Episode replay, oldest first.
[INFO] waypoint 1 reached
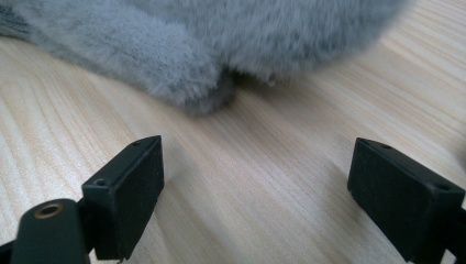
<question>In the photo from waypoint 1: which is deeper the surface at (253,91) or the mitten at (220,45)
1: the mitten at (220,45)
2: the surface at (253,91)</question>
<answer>2</answer>
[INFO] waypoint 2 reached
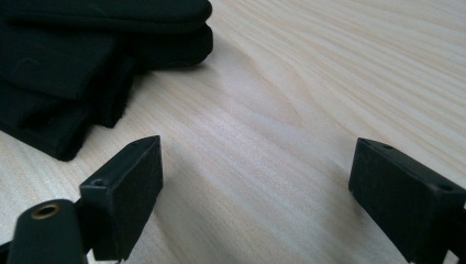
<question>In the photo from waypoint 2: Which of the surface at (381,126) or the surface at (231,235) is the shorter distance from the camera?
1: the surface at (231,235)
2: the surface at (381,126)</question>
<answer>1</answer>
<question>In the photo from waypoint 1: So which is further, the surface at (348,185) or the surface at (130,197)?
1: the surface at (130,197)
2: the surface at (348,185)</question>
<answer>2</answer>
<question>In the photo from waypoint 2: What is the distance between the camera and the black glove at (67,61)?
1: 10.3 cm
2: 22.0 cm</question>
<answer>1</answer>
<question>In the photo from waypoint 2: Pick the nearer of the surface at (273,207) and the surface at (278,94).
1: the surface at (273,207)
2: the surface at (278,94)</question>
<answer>1</answer>
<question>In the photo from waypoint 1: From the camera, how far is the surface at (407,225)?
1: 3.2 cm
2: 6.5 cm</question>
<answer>2</answer>
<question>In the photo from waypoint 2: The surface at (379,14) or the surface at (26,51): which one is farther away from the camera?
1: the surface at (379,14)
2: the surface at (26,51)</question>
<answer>1</answer>
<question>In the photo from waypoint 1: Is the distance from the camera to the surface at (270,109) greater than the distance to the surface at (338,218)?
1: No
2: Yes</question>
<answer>2</answer>
